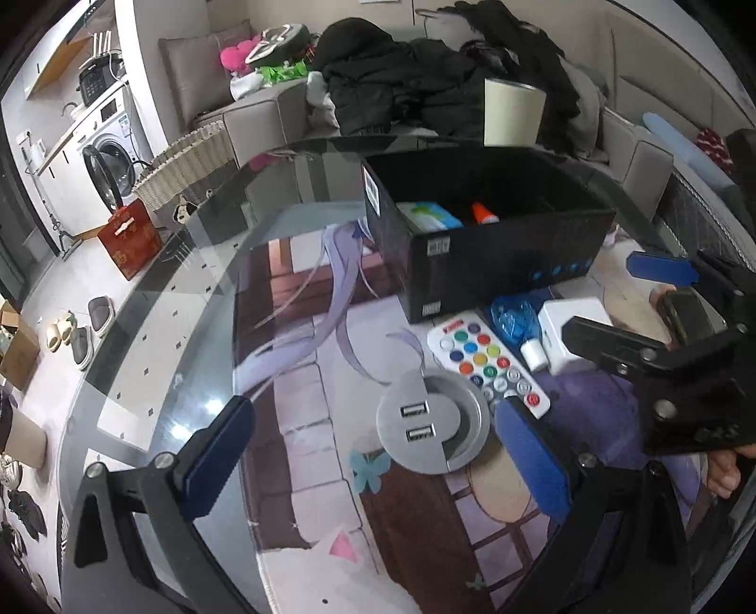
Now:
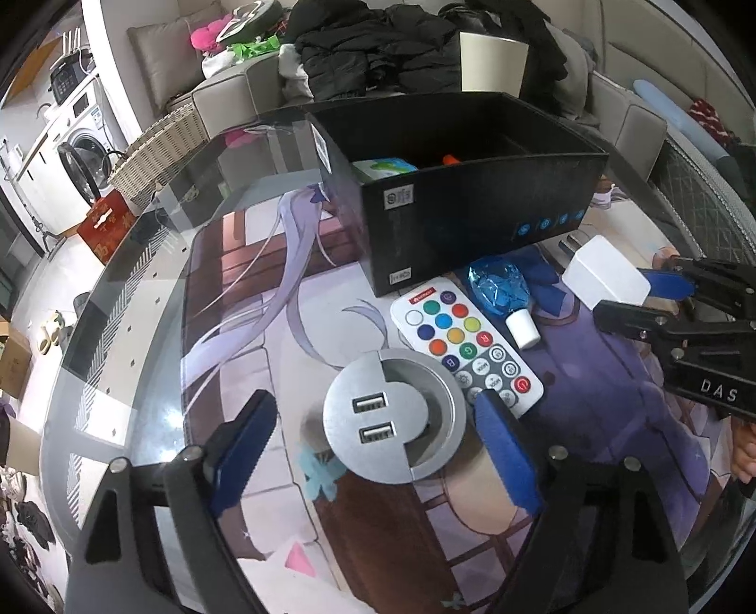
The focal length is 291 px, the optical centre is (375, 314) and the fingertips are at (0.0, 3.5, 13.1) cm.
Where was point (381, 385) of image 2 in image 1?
[424, 396]
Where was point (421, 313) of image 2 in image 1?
[452, 341]
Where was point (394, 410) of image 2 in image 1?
[434, 416]
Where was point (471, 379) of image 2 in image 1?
[492, 394]
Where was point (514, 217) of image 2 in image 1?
[531, 264]
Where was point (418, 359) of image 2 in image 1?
[453, 377]
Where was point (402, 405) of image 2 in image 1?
[440, 412]
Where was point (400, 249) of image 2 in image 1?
[435, 287]
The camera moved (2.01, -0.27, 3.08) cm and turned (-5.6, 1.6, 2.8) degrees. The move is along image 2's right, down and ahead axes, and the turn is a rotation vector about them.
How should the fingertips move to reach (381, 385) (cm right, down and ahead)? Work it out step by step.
In image 1: (424, 396)
Lens distortion: small
Corrected for the turn = (424, 396) rotated by (5.6, -1.6, -2.8) degrees = (418, 364)
Parallax in x = 418 − 381 = 37 px
Pixels from centre = 418 − 375 = 43 px
Depth = (focal length × move right − pixels from centre × move ahead) ÷ parallax = (291 × 2.01 − 43 × 3.08) ÷ 37 = (584.91 − 132.44) ÷ 37 = 452.47 ÷ 37 = 12.2 cm
Right of the camera = (x − centre x) × depth ÷ focal length = (381 − 375) × 12.2 ÷ 291 = 0.3 cm
Down from the camera = (y − centre y) × depth ÷ focal length = (385 − 314) × 12.2 ÷ 291 = 3.0 cm
From the fingertips = (right, down, depth) − fingertips = (0.3, 3.0, 12.2) − (0.0, 3.5, 13.1) = (0.3, -0.5, -0.9) cm
Between the fingers? yes
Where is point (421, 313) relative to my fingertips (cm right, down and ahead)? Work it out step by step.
In image 1: (452, 341)
Lens distortion: too large to triangulate
Depth by eye ≈ 15.0 cm
Right of the camera = (x − centre x) × depth ÷ focal length = (421 − 375) × 15.0 ÷ 291 = 2.4 cm
Down from the camera = (y − centre y) × depth ÷ focal length = (313 − 314) × 15.0 ÷ 291 = -0.1 cm
From the fingertips = (right, down, depth) − fingertips = (2.4, -0.1, 15.0) − (0.0, 3.5, 13.1) = (2.4, -3.6, 1.9) cm
Between the fingers? no
